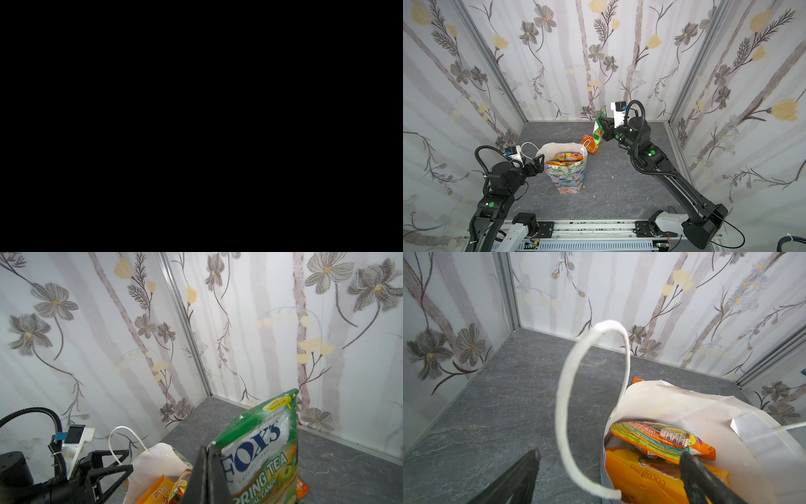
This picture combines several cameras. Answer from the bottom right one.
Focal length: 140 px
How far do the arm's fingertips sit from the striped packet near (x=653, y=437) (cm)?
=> 13.2 cm
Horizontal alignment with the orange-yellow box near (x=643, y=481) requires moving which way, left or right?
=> right
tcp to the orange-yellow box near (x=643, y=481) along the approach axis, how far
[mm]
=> 28 mm
